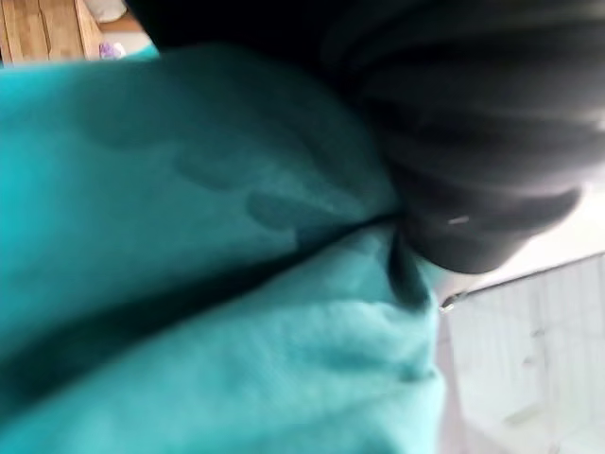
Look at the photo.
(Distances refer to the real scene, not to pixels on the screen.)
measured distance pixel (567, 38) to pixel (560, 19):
0.009 meters.
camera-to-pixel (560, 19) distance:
0.087 meters.
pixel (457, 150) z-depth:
0.080 meters.
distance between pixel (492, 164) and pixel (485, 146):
0.006 meters.
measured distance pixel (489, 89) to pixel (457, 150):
0.016 meters.
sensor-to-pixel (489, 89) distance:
0.071 meters.
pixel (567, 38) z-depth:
0.084 meters.
